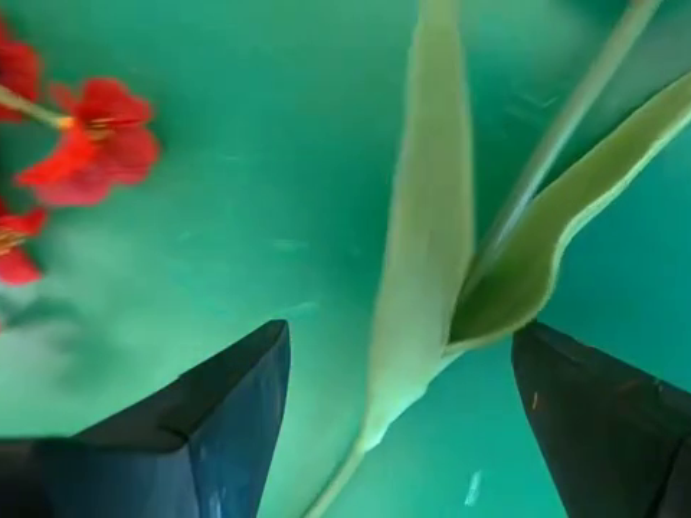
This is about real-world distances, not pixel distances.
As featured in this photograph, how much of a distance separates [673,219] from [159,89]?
12.5 centimetres

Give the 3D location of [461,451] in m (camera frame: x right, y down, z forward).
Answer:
(0.032, 0.052, 0.126)

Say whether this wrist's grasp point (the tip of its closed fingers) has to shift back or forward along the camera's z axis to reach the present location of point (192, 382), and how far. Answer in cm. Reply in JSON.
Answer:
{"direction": "back", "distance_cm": 3.8}

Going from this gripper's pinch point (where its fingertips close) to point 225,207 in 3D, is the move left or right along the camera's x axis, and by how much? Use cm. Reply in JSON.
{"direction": "left", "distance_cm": 4.6}

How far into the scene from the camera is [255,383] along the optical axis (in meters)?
0.076

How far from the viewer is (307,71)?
4.25 inches

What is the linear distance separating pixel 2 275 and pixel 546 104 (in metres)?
0.154

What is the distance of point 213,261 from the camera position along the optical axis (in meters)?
0.129

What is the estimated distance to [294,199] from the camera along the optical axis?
0.117 metres

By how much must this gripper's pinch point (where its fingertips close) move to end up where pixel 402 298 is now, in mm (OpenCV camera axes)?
(-1, -8, 0)

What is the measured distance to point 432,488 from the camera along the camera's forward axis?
0.441ft

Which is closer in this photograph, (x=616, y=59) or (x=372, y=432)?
(x=616, y=59)

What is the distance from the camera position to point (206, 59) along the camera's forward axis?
4.55 inches

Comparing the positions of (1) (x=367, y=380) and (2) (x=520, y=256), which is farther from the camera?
(1) (x=367, y=380)

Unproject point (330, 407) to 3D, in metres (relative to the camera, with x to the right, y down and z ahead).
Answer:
(-0.004, 0.044, 0.139)

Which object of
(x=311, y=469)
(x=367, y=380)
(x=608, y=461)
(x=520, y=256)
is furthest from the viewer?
(x=311, y=469)

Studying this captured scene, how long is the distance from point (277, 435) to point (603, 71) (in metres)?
0.096

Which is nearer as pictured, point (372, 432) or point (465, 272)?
point (465, 272)

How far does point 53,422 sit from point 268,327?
11.6 centimetres

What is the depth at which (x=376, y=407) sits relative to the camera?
0.123 meters

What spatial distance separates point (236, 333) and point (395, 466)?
6.0 centimetres

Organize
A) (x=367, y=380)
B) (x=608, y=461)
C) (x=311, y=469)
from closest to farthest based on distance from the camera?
(x=608, y=461) < (x=367, y=380) < (x=311, y=469)

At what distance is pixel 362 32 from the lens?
0.102m

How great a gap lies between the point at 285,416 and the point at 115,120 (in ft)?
0.307

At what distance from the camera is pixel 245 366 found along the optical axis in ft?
0.248

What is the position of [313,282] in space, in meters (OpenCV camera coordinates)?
(-0.008, 0.006, 0.123)

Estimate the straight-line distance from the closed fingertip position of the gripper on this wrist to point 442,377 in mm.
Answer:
20
